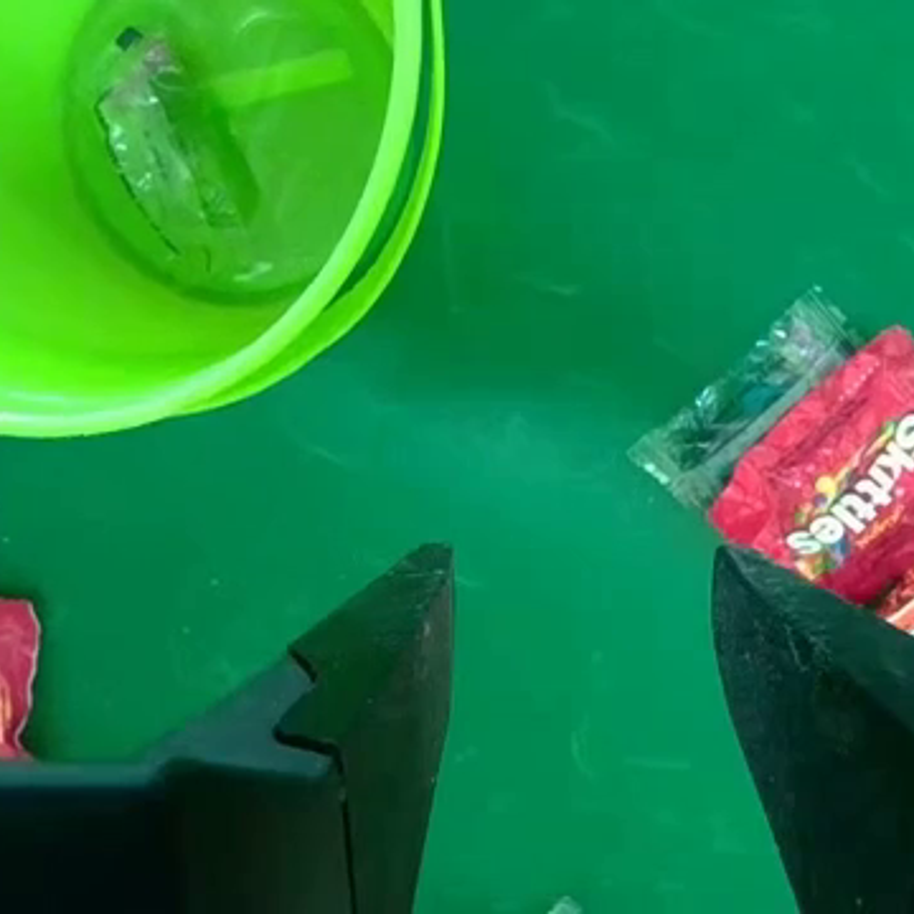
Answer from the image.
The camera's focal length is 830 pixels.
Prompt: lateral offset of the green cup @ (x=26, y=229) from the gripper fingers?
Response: left: 6 in

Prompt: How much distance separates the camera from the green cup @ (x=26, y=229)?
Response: 9 in

